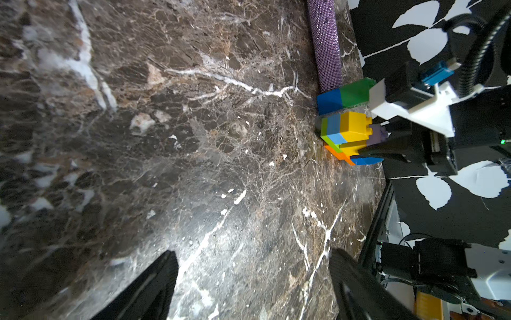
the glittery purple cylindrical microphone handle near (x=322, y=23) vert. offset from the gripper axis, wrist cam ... 0.135 metres up
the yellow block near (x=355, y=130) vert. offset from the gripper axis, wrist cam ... 0.003 metres up
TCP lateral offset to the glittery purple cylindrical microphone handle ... 0.118 metres to the right
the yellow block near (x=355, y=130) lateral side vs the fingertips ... Right
